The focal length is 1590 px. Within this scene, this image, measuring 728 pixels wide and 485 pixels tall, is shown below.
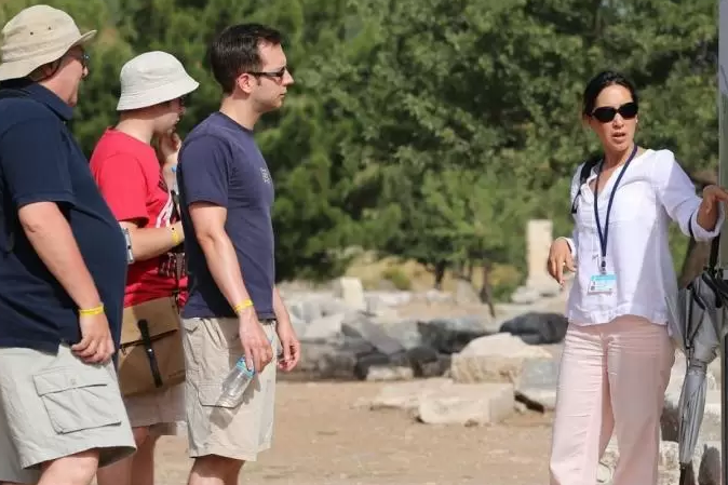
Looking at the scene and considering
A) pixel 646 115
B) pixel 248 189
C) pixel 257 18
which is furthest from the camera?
pixel 257 18

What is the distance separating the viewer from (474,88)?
56.5ft

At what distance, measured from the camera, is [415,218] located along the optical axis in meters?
43.5

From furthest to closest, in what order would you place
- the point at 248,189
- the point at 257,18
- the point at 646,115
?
the point at 257,18 > the point at 646,115 > the point at 248,189

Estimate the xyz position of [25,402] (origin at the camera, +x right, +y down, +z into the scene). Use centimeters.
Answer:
(-93, 44, 434)

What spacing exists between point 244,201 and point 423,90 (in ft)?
40.7

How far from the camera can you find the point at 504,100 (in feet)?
56.6

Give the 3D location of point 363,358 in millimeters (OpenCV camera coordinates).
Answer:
(-6, 1373, 18891)

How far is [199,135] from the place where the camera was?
5240 mm

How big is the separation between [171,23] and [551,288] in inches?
837

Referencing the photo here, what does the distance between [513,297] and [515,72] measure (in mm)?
24383

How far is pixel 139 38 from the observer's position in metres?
25.6

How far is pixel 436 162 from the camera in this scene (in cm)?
1762

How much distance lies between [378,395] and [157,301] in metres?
9.08

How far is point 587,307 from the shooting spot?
562 centimetres

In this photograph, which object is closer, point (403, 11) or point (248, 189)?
point (248, 189)

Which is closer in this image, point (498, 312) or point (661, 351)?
point (661, 351)

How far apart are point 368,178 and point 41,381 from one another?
80.8 feet

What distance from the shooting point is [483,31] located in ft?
54.1

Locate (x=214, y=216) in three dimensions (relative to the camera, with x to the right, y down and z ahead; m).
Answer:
(-0.48, -0.08, 5.16)

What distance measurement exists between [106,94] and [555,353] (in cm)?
996

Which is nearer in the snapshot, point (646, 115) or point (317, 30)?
point (646, 115)

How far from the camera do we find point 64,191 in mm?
4371
